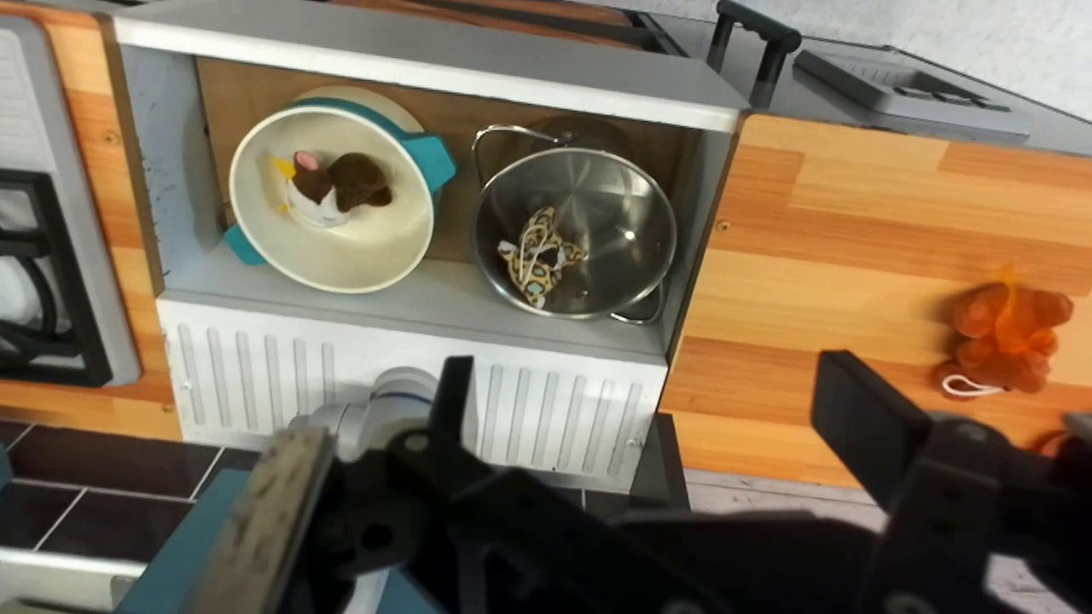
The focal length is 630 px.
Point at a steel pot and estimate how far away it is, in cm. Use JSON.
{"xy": [623, 222], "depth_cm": 39.0}
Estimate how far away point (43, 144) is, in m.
0.325
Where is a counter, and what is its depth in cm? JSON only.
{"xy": [836, 230], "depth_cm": 32.6}
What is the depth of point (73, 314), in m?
0.361
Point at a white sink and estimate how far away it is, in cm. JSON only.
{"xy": [426, 73], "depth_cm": 31.3}
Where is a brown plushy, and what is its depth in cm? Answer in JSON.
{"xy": [354, 181], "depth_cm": 39.1}
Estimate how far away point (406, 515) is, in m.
0.111
